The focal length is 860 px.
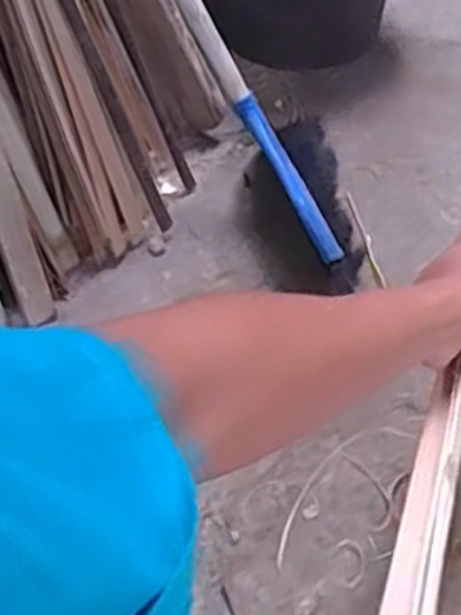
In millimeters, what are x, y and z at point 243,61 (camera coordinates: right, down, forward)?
(16, -348, 1195)

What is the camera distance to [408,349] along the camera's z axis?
0.542 m

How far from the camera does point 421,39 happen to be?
1.215 m

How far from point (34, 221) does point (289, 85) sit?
0.426 meters

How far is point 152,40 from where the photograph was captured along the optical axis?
988mm

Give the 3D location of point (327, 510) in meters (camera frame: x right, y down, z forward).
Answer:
(0.086, 0.170, 0.780)

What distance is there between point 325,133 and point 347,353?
2.099ft

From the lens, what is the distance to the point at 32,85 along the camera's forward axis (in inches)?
36.83

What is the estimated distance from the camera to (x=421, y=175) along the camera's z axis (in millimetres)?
1033

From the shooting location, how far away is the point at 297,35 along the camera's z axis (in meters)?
1.173

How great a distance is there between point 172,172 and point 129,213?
0.100 metres

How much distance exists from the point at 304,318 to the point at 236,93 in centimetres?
50.7

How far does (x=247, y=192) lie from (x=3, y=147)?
312 mm

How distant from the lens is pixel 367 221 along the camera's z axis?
99.0 centimetres

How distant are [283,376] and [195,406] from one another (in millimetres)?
60

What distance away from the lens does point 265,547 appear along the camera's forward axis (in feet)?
2.504

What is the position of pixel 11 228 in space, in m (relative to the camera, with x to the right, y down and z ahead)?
(-0.208, -0.080, 0.870)

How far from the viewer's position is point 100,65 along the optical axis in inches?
36.27
